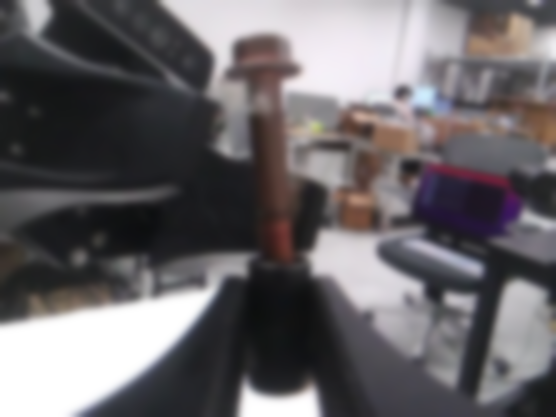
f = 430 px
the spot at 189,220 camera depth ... 0.15 m
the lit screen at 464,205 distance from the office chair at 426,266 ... 0.35 m
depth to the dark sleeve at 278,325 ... 0.10 m
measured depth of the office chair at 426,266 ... 1.73 m
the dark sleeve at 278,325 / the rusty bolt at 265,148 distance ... 0.04 m
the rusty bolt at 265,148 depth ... 0.11 m
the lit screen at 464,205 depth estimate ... 1.87 m
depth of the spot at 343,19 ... 4.68 m
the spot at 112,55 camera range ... 0.18 m
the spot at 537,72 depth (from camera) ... 4.92 m
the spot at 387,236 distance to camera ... 3.18 m
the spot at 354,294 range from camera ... 2.28 m
